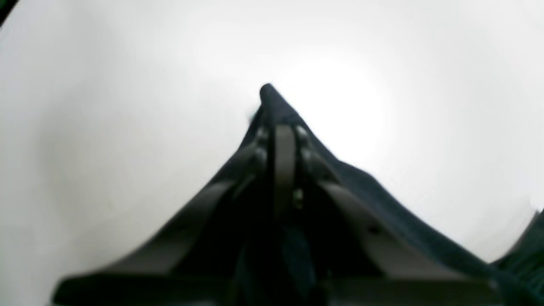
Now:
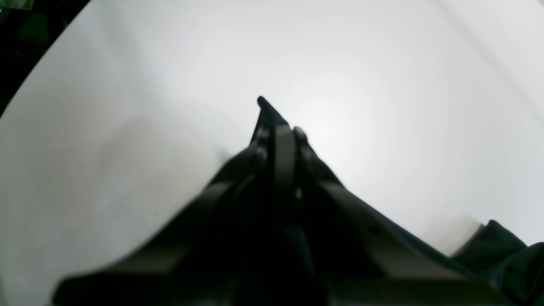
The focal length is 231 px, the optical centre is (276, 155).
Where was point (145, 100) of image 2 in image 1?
[99, 65]
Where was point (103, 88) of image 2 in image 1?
[48, 52]
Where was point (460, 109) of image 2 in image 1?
[504, 63]
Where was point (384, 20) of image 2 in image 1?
out of view
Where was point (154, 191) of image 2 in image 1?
[109, 179]
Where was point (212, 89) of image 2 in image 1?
[183, 48]
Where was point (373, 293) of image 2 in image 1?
on the gripper
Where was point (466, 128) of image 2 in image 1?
[513, 87]
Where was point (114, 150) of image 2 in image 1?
[59, 128]
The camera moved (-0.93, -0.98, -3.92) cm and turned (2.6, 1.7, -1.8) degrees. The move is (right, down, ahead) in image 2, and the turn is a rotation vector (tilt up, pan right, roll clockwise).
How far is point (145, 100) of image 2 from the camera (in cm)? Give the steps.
In image 1: (99, 65)
Lens distortion: small
With the camera's turn undone = (99, 65) rotated by (-2.6, -1.7, 1.8) degrees = (94, 69)
Disparity in x = 94 - 145 = -51 px
Pixels from centre = 94 - 276 = -182 px
Depth = (focal length · move right - pixels from centre · move ahead) / disparity = (231 · (-0.93) - (-182) · (-3.92)) / (-51) = (-214.83 - 713.44) / (-51) = -928.27 / (-51) = 18.2 cm
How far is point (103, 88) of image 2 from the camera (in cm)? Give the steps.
In image 1: (48, 52)
Lens distortion: too large to triangulate
Depth ≈ 17.8 cm
